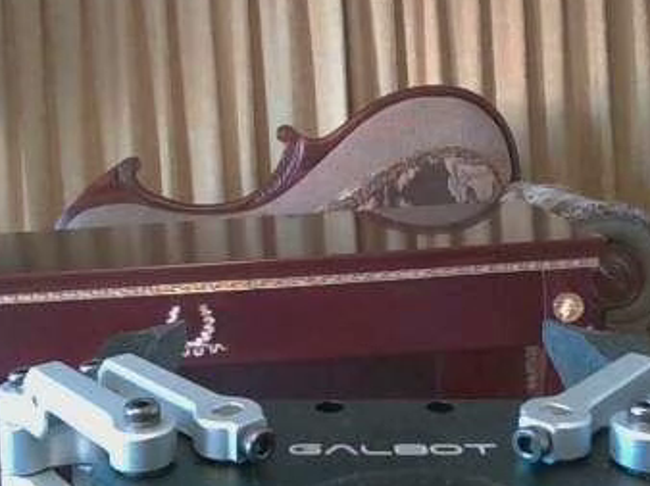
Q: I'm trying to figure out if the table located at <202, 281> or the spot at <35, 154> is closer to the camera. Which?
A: the table located at <202, 281>
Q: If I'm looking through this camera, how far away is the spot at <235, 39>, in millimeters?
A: about 3110 mm
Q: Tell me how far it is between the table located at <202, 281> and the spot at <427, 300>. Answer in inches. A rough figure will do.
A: about 13 in
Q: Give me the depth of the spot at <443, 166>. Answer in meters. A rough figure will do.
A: about 2.40 m
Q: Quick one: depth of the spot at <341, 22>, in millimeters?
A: about 3065 mm
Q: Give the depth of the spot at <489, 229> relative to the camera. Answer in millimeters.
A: about 1196 mm
